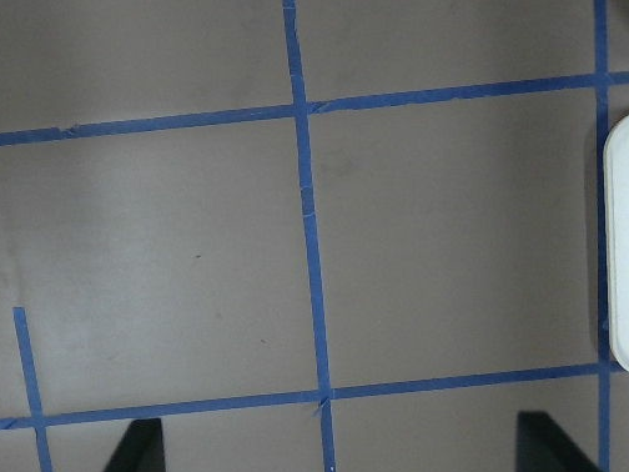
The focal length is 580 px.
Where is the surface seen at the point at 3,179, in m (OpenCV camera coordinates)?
(-0.249, -0.045, 0.454)

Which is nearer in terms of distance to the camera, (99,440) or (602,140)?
(602,140)

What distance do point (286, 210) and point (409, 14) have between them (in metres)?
0.180

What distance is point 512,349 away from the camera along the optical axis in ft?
1.639

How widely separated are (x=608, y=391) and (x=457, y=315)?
150mm

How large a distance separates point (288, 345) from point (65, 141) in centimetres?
24.5

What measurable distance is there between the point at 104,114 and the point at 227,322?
0.641 feet

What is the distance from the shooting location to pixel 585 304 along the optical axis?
495 millimetres

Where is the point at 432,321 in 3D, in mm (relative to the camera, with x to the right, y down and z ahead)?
(98, 71, 492)

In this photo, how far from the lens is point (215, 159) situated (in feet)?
1.505

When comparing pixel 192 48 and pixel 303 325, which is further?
pixel 303 325

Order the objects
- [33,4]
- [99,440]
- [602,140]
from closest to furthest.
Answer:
[33,4] < [602,140] < [99,440]

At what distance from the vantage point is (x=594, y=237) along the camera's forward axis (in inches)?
19.07

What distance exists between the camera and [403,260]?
481 millimetres

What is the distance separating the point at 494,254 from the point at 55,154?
36.4 cm

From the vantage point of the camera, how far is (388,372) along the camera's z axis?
0.499m

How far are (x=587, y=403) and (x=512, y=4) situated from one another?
0.339 meters

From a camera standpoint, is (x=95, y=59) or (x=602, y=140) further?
(x=602, y=140)

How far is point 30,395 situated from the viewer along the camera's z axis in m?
0.490

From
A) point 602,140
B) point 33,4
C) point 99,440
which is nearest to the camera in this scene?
point 33,4

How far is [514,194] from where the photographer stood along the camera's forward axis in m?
0.475

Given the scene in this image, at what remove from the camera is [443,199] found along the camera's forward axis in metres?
0.473

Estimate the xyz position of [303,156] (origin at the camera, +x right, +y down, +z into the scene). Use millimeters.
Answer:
(-9, -63, 462)
